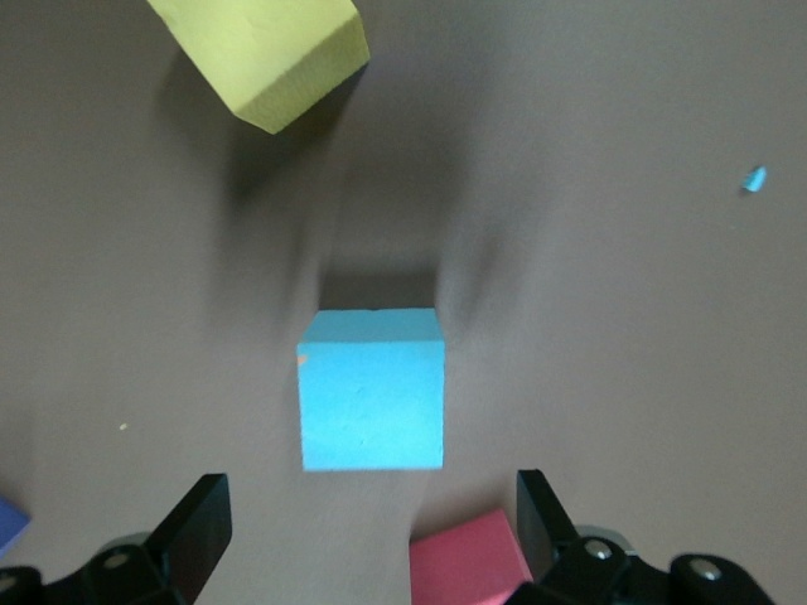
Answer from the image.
Q1. From the camera's angle, does the pink block at column 472, row 564 head right if it's pushed at the yellow block at column 272, row 56? Answer in JSON.
A1. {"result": "no"}

Q2. Pushing the pink block at column 472, row 564 away from the yellow block at column 272, row 56: right or left, camera view? Answer in JSON.
A2. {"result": "right"}

Q3. With y measured upward from the image's bottom edge, which of the yellow block at column 272, row 56 or the pink block at column 472, row 564 comes first when sorting by y ascending? Answer in JSON.
A3. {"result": "the pink block"}

